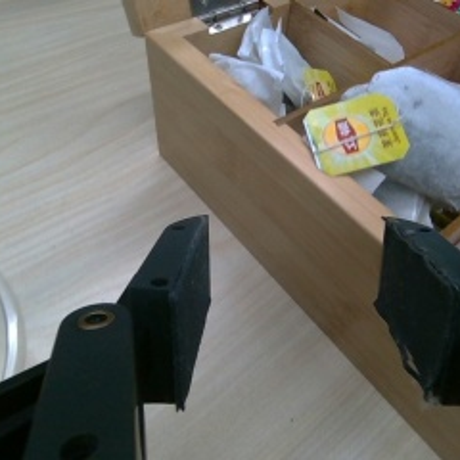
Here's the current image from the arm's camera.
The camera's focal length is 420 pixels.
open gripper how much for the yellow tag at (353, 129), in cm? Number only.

3.2

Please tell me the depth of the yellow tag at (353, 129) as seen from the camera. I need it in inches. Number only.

5.8

